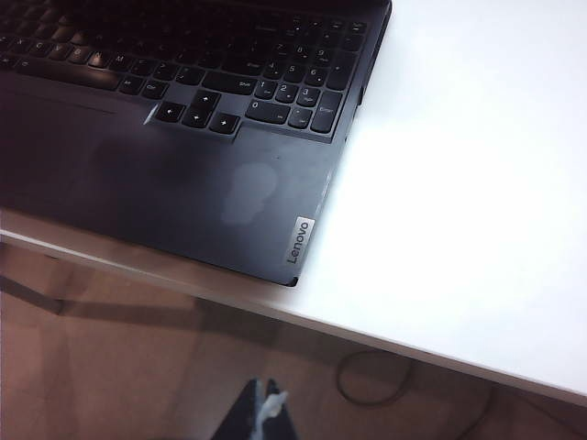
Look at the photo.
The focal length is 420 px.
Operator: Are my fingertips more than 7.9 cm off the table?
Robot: yes
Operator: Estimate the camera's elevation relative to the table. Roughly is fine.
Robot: 23 cm
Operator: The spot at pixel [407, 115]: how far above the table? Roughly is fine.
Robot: 0 cm
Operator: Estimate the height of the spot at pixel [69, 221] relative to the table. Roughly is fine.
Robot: 2 cm
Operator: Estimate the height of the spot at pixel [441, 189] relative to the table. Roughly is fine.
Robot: 0 cm
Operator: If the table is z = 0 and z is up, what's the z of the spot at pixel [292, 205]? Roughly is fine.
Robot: 2 cm
